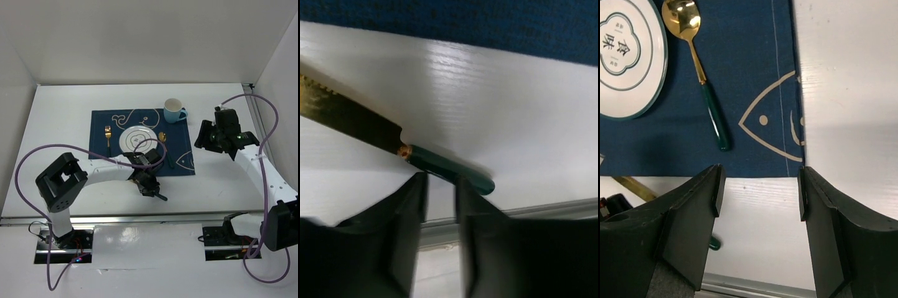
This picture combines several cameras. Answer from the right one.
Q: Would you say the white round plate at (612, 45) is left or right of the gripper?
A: That's left.
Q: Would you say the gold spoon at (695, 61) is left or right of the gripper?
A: That's left.
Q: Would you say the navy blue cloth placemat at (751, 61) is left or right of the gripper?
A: That's left.
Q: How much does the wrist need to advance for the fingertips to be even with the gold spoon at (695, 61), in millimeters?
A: I'd say 182 millimeters.
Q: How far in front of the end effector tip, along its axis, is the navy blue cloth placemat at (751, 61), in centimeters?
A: Approx. 16.8 centimeters.
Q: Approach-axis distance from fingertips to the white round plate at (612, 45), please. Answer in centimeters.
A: 22.6 centimeters more.
